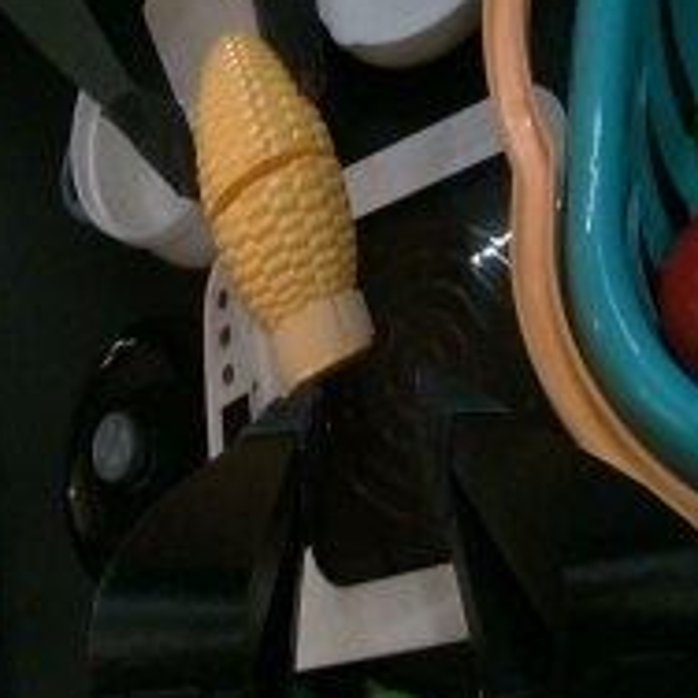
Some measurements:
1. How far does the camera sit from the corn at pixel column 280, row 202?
Somewhere near 6.0 inches.
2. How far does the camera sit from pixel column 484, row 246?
Somewhere near 9.6 inches.
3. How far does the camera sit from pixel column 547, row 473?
Somewhere near 3.6 inches.
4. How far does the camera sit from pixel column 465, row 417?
Somewhere near 4.5 inches.
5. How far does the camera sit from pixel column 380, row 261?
Somewhere near 10.4 inches.
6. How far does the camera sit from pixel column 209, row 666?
Somewhere near 2.8 inches.
